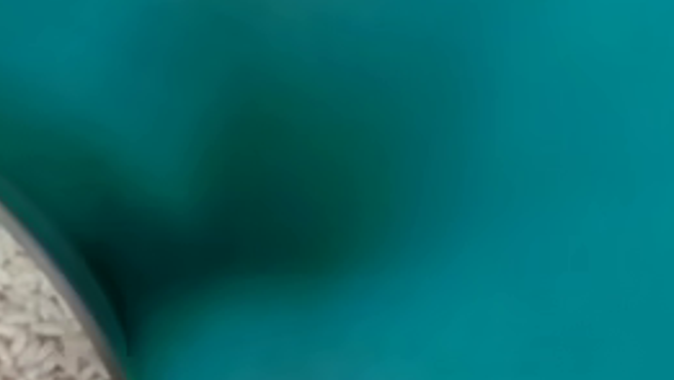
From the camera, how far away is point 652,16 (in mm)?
135

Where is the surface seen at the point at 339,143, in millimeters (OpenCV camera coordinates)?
(0, -7, 134)

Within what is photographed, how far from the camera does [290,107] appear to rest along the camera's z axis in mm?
133

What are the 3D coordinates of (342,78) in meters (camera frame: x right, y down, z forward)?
(0.000, -0.017, 0.133)

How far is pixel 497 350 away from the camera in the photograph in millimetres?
140

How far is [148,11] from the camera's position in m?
0.130

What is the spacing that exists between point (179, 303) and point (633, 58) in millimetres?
80

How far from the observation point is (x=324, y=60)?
13.2 centimetres

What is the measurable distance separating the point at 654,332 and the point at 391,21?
6.5 centimetres

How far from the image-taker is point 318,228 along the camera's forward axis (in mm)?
136

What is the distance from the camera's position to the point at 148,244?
0.440ft

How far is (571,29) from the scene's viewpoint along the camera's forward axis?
0.134 meters

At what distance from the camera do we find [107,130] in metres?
0.131

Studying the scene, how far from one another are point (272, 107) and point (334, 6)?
18 mm

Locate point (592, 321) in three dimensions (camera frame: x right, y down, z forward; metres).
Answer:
(0.040, 0.021, 0.141)

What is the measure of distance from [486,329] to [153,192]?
0.058 m

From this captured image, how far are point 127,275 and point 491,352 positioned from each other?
6.1cm

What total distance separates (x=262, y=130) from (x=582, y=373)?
0.065 meters
